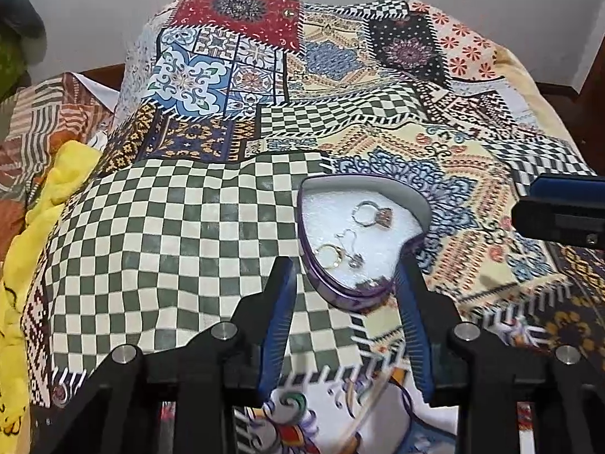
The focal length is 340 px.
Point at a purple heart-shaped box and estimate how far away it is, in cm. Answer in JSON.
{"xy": [310, 266], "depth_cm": 21.9}
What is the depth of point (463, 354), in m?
0.07
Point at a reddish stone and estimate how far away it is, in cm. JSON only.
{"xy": [381, 215], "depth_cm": 25.0}
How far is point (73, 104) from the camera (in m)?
0.65
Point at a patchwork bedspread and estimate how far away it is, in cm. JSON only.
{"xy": [190, 233], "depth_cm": 23.3}
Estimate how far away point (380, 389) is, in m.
0.17
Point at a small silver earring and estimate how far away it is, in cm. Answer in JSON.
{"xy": [350, 249], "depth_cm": 23.2}
